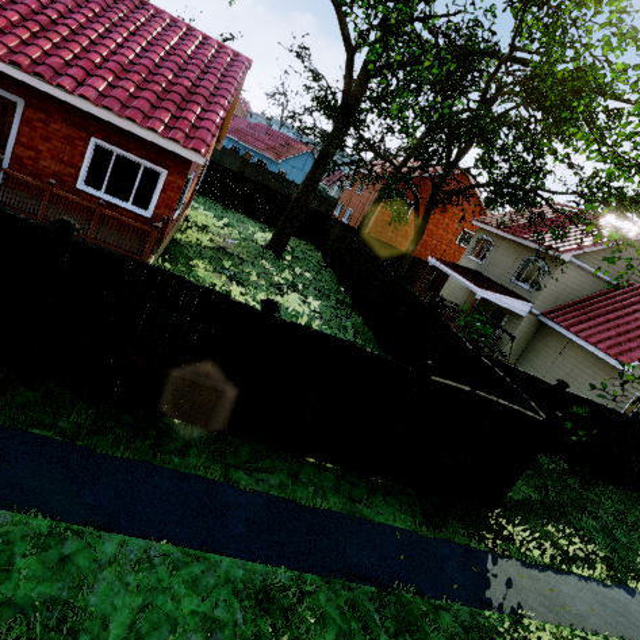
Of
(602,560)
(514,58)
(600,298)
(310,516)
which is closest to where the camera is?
(310,516)

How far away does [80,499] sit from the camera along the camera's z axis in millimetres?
5353

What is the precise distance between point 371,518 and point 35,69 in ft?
39.3

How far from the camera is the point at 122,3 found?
12863 millimetres

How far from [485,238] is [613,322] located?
10.8 m

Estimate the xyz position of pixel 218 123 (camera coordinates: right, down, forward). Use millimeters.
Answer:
(-2879, -5576, 11908)

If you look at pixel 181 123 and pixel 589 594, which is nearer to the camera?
pixel 589 594

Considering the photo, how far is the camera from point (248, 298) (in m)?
13.8

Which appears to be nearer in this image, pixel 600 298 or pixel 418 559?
pixel 418 559

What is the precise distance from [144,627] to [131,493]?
1.67 meters

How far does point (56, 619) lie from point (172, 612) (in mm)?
1129

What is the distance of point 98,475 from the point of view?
5773 millimetres

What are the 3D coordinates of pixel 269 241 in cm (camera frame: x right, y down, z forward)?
(-258, -407, 2182)

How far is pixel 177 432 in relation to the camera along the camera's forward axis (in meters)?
7.18

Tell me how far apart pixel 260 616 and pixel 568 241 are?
22.5m

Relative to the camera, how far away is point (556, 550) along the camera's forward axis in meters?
9.41

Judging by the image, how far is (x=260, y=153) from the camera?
5334 centimetres

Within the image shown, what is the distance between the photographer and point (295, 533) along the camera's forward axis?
653cm

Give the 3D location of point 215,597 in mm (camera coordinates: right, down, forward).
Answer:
(-1219, 3200, 5147)

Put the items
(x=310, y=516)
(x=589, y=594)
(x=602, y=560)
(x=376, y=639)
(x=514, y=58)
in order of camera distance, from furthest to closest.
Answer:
(x=514, y=58) > (x=602, y=560) > (x=589, y=594) > (x=310, y=516) > (x=376, y=639)

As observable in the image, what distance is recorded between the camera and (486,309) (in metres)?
30.9

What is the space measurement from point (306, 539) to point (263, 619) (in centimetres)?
144

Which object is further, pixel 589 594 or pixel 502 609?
pixel 589 594
